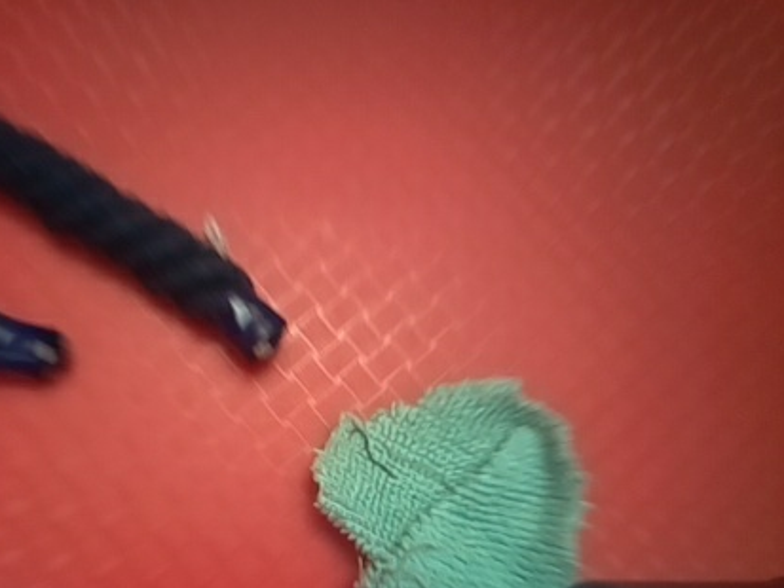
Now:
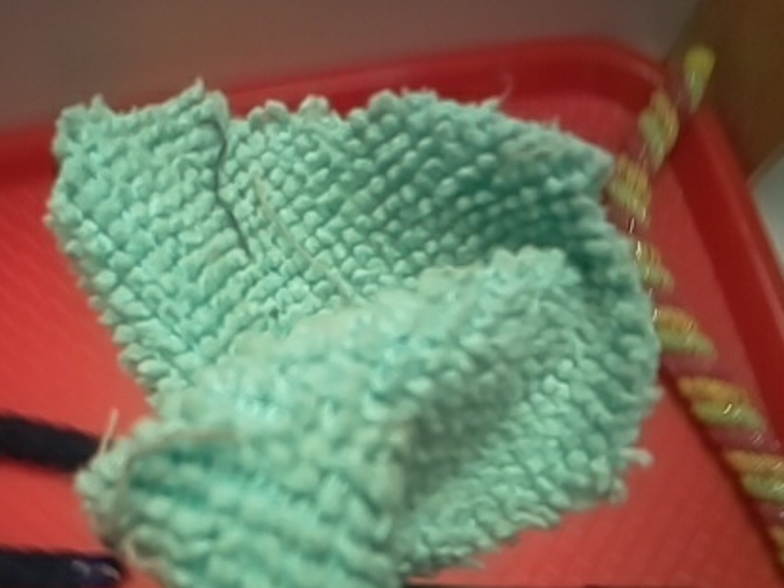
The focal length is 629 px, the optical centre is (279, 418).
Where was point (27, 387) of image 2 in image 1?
out of view
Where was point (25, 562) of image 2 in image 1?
out of view
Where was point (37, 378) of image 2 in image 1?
[11, 67]
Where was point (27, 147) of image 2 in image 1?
out of view
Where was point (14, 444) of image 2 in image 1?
out of view
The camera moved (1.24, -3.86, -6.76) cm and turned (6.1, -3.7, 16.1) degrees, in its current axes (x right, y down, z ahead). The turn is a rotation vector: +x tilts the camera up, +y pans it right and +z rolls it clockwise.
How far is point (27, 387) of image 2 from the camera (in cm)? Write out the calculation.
In image 1: out of view, so can't triangulate
Depth ≈ 24.2 cm
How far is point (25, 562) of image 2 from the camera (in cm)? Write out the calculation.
In image 1: out of view, so can't triangulate
Depth ≈ 22.1 cm
